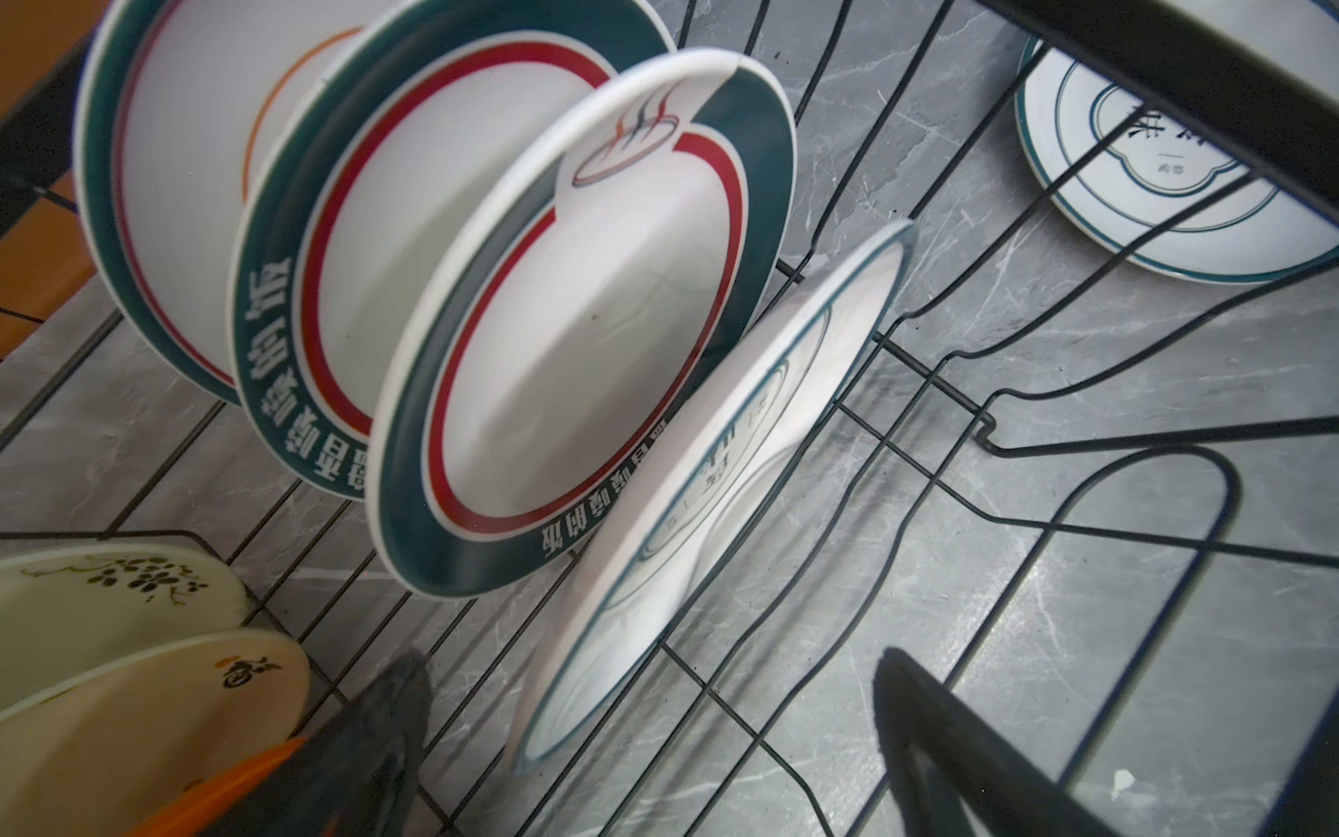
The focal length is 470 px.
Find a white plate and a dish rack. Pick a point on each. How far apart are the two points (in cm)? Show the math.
White plate: at (593, 294), depth ~ 13.7 cm
Dish rack: at (992, 475), depth ~ 23.4 cm
Offset across the image ~ 19.7 cm
Depth offset = 23.4 - 13.7 = 9.7 cm
Distance = sqrt(offset across the image**2 + depth offset**2) = sqrt(19.7**2 + 9.7**2) = 22.0 cm
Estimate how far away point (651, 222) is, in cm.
13.7
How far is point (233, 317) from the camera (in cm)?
9.8
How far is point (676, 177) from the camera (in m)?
0.134
